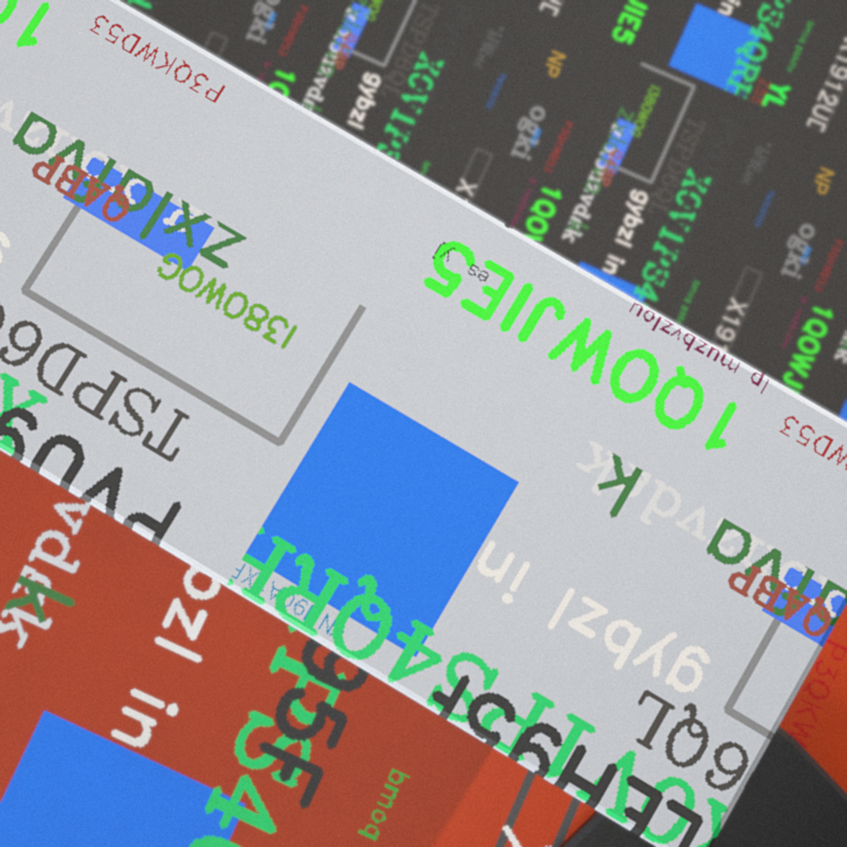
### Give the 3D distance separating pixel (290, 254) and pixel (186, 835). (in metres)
0.333 metres.

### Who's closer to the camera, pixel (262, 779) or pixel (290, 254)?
Pixel (290, 254).

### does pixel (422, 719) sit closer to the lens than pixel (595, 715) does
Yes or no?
No.

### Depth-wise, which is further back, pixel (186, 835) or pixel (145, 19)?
Pixel (186, 835).

